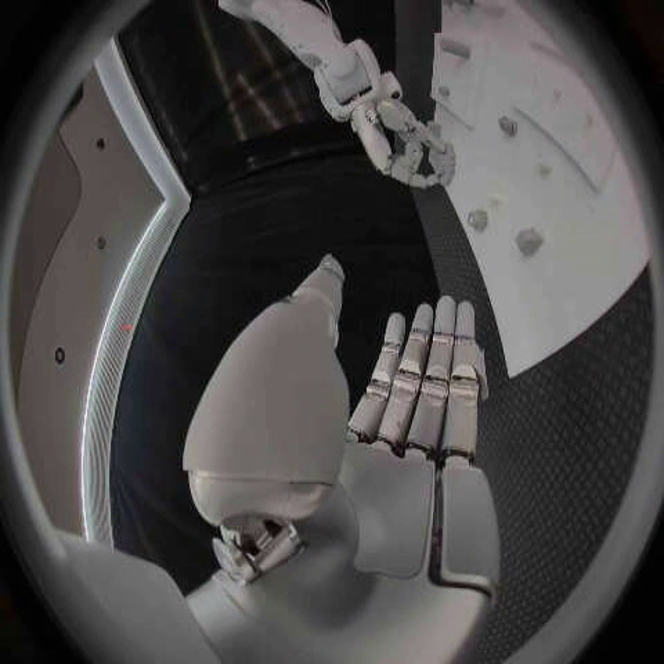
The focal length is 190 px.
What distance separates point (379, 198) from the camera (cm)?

100.9 centimetres

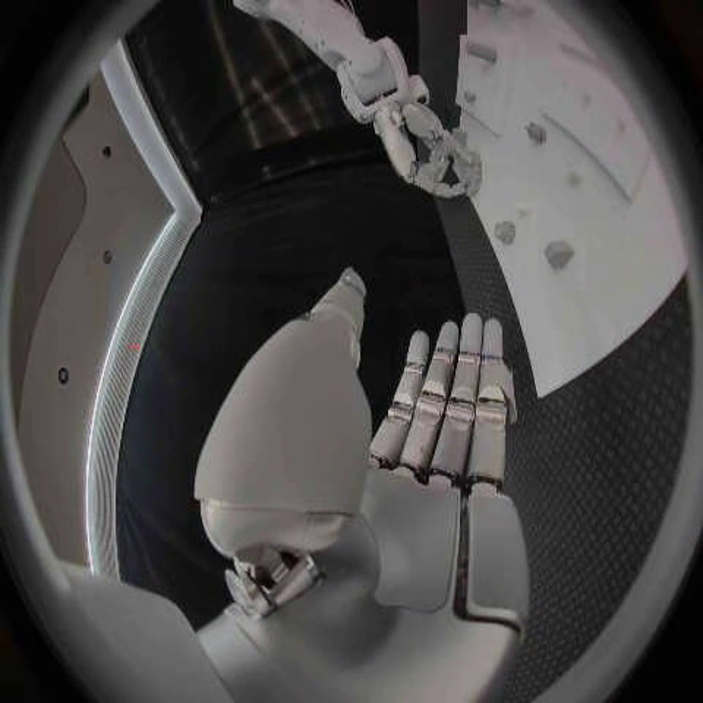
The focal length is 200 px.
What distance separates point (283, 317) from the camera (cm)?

83.1 centimetres

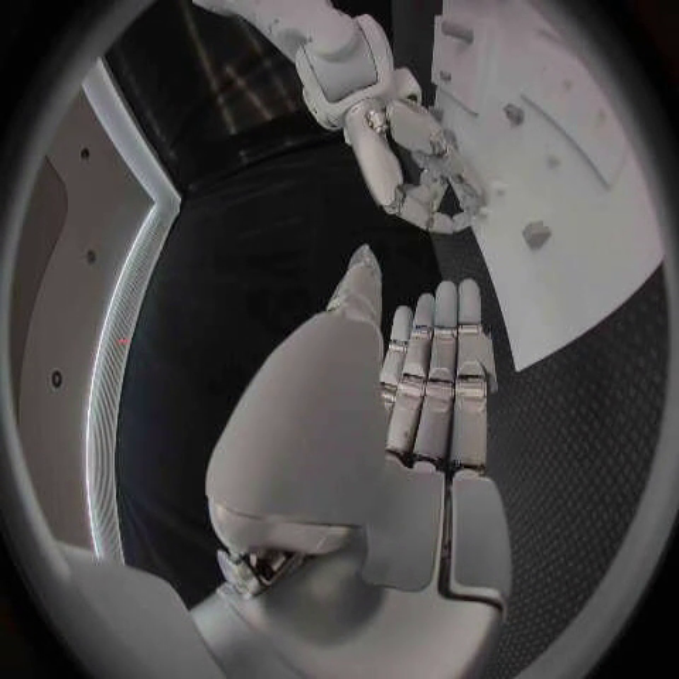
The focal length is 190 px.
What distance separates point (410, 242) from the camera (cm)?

81.9 centimetres

